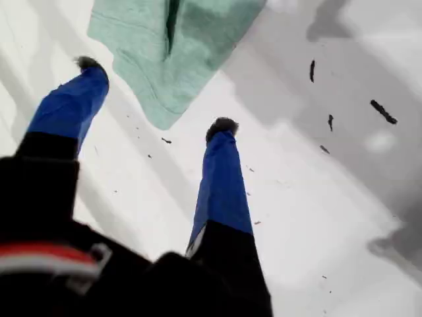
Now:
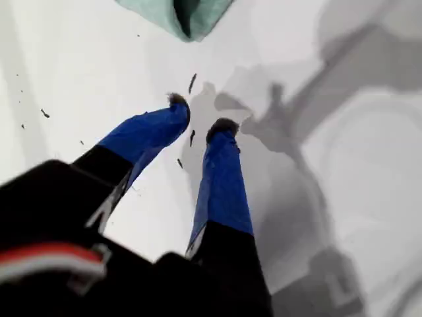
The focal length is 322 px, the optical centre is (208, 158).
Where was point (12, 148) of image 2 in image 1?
[149, 184]
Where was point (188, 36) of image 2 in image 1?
moved
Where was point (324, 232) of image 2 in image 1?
out of view
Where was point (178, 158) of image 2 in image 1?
[320, 145]
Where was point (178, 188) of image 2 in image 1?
[330, 175]
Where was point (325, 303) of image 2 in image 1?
out of view
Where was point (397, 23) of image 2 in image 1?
out of view
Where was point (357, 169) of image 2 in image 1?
out of view
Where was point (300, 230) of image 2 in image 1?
out of view
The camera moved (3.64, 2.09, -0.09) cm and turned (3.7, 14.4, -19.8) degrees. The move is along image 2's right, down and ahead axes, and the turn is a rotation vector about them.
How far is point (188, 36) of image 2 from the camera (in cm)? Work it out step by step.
Same point in image 1: it moved, so can't triangulate
Depth ~ 19.6 cm
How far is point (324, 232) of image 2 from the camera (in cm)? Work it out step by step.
Same point in image 1: out of view, so can't triangulate
Depth ~ 17.9 cm
